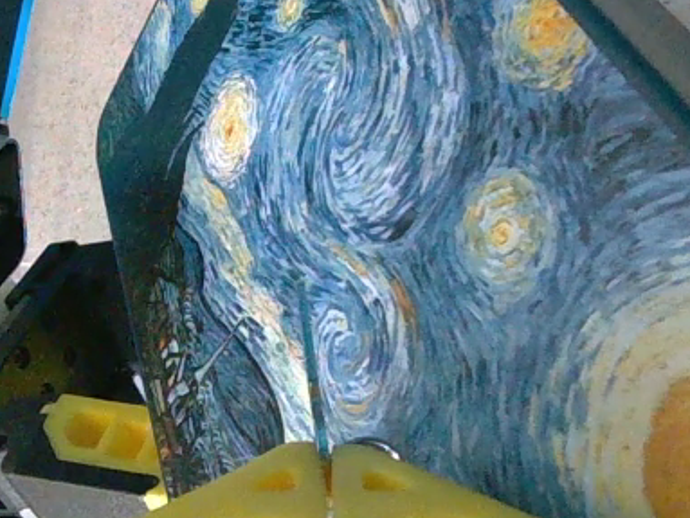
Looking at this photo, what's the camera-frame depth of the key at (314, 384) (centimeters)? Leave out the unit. 12.0
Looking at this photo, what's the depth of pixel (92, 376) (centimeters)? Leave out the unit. 22.7
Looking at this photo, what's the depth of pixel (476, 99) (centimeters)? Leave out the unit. 9.7
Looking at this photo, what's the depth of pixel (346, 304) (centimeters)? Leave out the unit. 11.5
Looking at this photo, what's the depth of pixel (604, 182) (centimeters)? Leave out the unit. 8.2
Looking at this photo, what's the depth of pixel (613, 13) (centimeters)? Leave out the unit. 8.5
